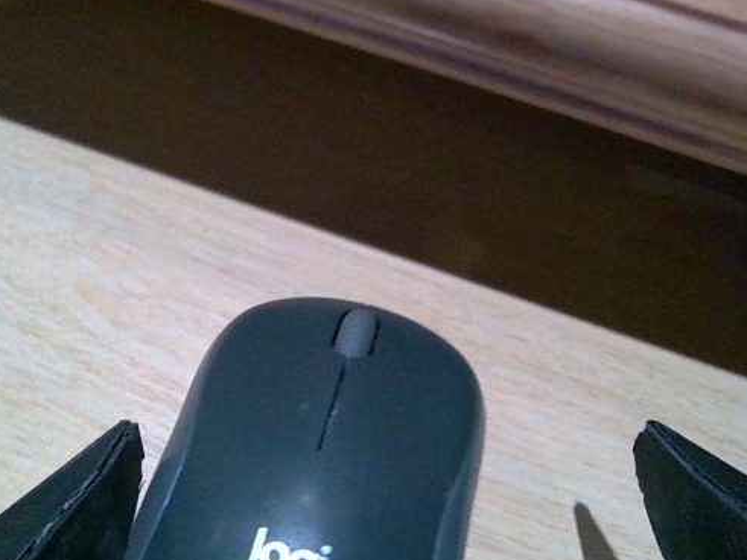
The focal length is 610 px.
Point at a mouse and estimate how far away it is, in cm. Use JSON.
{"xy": [300, 527], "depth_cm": 9.1}
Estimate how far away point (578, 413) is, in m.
0.147
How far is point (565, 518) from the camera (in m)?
0.131
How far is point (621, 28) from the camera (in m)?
0.099
